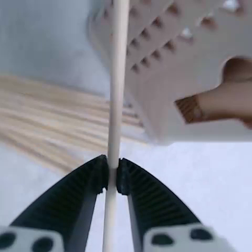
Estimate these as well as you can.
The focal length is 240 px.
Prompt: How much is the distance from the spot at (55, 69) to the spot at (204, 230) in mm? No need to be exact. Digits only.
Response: 185

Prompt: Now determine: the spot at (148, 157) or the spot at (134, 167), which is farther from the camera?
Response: spot at (148, 157)

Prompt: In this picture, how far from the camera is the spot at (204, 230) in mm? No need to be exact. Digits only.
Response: 79

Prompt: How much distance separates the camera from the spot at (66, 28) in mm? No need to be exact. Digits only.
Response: 219

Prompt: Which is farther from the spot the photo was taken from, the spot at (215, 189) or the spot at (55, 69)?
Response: spot at (215, 189)

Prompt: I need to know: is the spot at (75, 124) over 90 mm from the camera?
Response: yes

